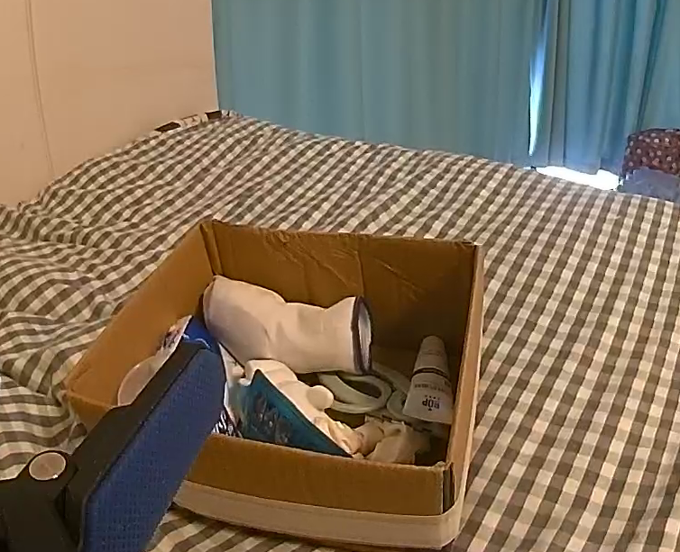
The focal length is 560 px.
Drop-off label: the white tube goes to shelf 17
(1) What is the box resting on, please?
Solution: A bed with a checked cover
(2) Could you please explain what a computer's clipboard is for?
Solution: A clipboard temporarily holds copied or cut content so that it can be pasted somewhere else.
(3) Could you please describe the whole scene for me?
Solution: An open cardboard box holds a mix of items, including a rolled white fabric item with a dark rim, a white tube and a teal packet. It rests on a checked cover, with blue curtains in the background. A black and blue gripper part reaches in from the lower left.
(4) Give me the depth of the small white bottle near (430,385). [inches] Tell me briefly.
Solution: About 13.9 in.
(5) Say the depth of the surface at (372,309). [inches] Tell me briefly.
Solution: About 16.7 in.
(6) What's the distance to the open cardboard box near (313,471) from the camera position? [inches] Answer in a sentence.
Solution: The open cardboard box near (313,471) sits about 9.8 in away.
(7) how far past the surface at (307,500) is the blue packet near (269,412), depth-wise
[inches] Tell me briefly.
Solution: Looks like 2.8 in.
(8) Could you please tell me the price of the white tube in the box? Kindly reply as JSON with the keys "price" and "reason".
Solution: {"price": null, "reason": "I can't tell the price of the tube from a photo."}
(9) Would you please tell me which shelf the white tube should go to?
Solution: The white tube should go to shelf 17.
